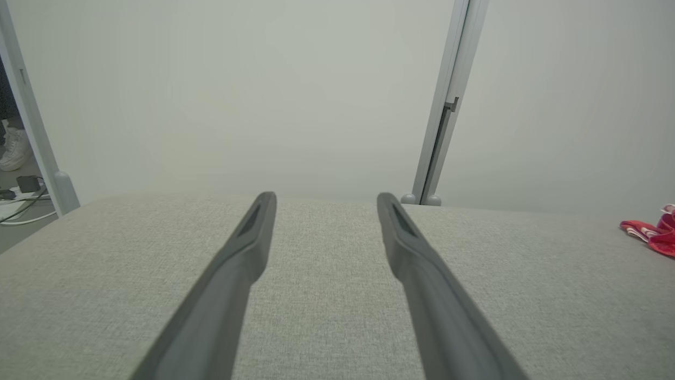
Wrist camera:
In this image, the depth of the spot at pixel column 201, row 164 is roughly 69.1 cm.
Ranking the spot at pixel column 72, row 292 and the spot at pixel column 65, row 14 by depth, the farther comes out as the spot at pixel column 65, row 14.
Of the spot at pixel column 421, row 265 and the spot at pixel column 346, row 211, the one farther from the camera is the spot at pixel column 346, row 211.
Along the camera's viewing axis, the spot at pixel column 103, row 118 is 63.3 cm out.
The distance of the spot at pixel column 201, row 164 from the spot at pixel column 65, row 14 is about 43.2 cm.
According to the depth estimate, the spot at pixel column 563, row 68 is 57.7 cm from the camera.
